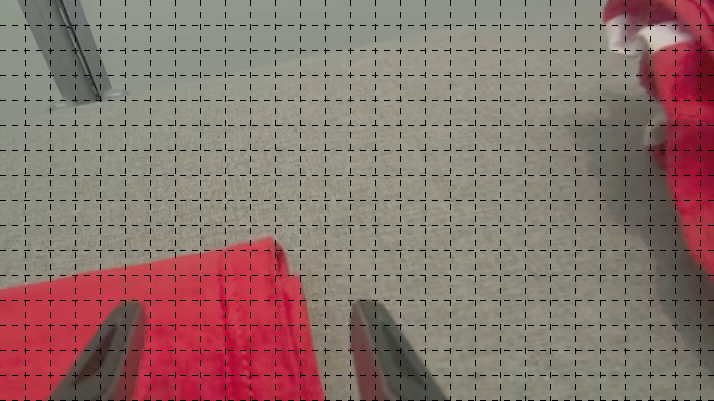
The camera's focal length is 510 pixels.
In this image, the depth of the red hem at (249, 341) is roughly 12.5 cm.
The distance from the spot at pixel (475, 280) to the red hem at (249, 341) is 7.0 cm.
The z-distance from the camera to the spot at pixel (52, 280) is 14.7 cm.
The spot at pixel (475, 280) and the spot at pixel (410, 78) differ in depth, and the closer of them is the spot at pixel (475, 280).
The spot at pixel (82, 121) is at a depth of 26.3 cm.
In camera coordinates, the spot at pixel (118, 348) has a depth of 8.1 cm.
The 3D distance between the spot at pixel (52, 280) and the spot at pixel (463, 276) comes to 12.9 cm.
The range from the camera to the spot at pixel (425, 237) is 17.3 cm.
